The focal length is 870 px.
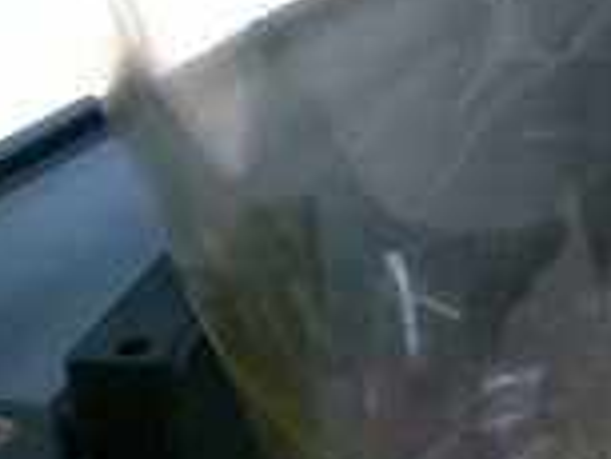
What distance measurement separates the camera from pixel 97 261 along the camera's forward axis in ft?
0.742

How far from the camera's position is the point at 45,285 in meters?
0.224

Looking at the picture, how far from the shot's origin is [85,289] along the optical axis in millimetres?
221

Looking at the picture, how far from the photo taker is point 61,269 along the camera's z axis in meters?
0.226

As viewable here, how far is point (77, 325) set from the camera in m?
0.214

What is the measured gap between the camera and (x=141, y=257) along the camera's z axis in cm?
22.4
